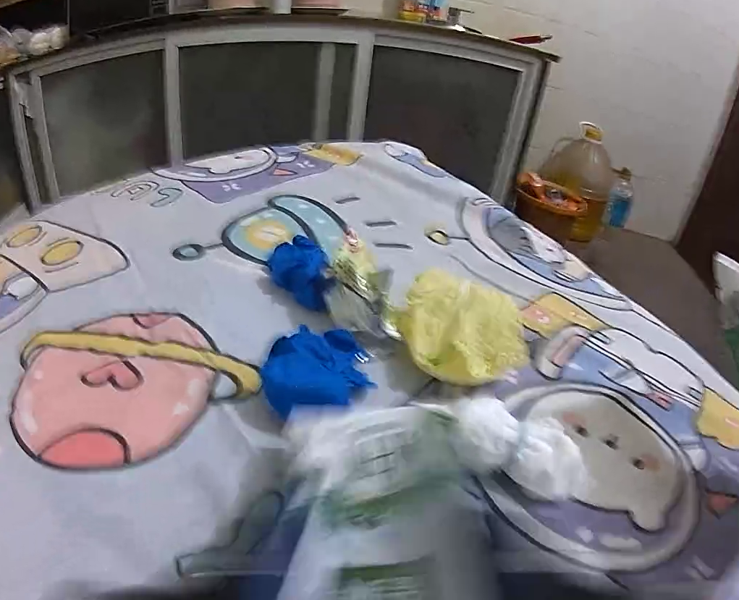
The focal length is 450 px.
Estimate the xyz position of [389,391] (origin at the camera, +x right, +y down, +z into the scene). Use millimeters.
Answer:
(12, 59, 281)

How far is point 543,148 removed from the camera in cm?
177.0

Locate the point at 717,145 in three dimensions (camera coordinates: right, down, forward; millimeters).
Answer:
(1661, -845, 1591)

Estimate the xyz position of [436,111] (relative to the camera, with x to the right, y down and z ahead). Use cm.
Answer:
(18.8, -56.2, 122.4)

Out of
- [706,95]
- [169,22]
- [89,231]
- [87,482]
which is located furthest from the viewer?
[706,95]

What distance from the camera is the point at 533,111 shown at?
117.3cm

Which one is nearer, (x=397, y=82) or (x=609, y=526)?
(x=609, y=526)

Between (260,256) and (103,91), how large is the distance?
1.278 m

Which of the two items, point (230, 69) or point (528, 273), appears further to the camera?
point (230, 69)

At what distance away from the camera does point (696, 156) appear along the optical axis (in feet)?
5.509

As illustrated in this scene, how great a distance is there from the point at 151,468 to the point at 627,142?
2135mm

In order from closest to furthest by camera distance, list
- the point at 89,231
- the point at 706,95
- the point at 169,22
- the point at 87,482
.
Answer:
the point at 87,482
the point at 89,231
the point at 169,22
the point at 706,95

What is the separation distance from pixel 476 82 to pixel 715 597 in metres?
1.286

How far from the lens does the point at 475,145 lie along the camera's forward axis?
4.199 feet

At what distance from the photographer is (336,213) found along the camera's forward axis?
1.545 ft

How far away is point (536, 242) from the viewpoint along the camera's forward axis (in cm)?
47.7

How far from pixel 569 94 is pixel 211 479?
1945 millimetres

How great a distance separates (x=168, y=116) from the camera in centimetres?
119.8

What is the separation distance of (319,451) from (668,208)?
7.634 ft

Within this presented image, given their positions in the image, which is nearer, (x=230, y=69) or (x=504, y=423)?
(x=504, y=423)

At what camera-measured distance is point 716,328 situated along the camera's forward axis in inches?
55.03

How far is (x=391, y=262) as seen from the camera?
40.6cm

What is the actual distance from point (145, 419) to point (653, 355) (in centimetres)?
41.3
